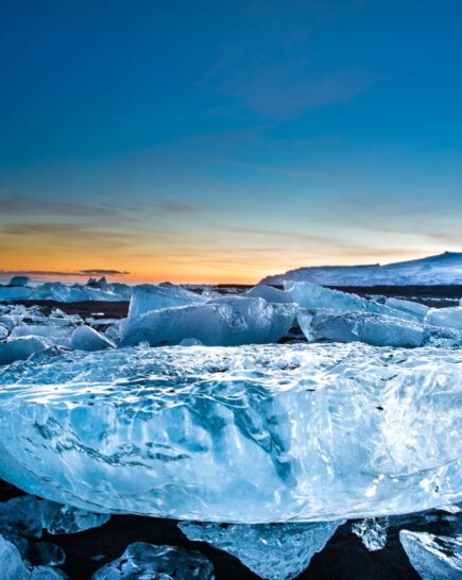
depth of the small ice fragment near (360, 328)
Tell me briefly.
=> I'd estimate 3.91 m.
Please compare the surface at (190, 322) and the surface at (243, 416) and say which is nearer to the camera. Tell me briefly.
=> The surface at (243, 416), I think.
Camera-to-surface at (283, 465) range? Tell me briefly.
=> The surface at (283, 465) sits about 2.33 m away.
Compare the surface at (215, 438) with the translucent ice chunk near (212, 324): which one is closer to the camera? Tell me briefly.
=> Closer: the surface at (215, 438)
